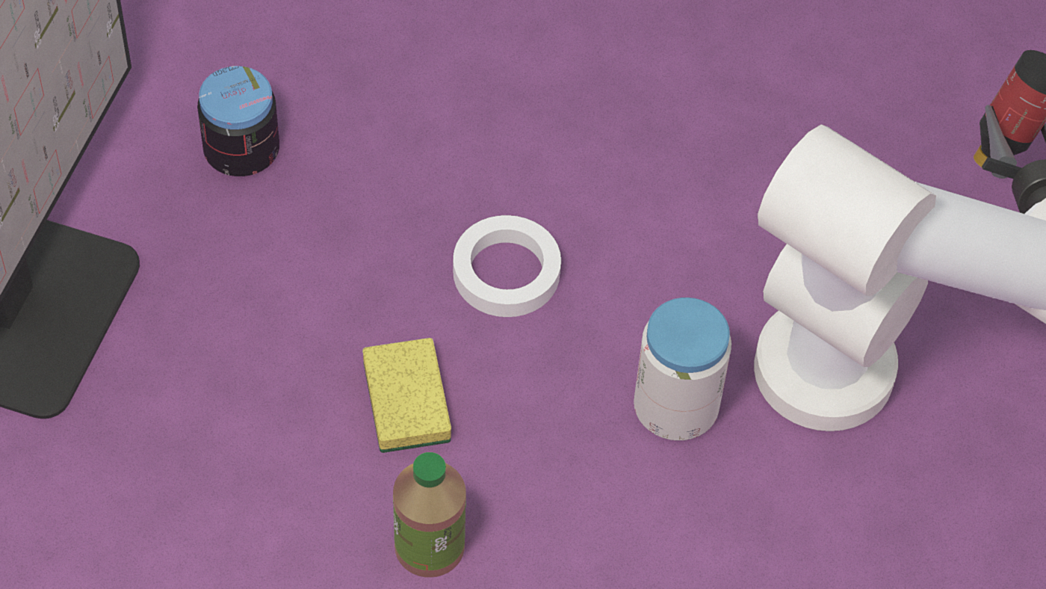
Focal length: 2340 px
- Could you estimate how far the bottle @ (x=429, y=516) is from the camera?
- Approximately 2.15 m
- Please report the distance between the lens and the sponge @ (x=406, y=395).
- Approximately 2.32 m
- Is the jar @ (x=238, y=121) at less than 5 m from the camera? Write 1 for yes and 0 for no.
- 1
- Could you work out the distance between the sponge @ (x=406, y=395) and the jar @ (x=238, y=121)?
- Approximately 0.35 m
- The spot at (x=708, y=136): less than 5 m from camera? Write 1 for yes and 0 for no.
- 1
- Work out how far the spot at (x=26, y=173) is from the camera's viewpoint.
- Approximately 2.27 m
